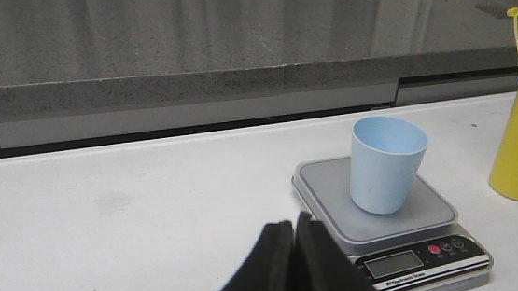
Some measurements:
Q: How far from the camera would you say the cup is? (in inches) No need to be exact.
A: 19 in.
Q: Please tell me how long the cup is. (in inches) No need to be exact.
A: 4 in.
Q: The cup near [388, 144] from the scale near [417, 256], distance? (in inches) No need to be exact.
A: 5 in.
Q: please estimate depth for the scale
(in inches) No need to be exact.
A: 18 in.
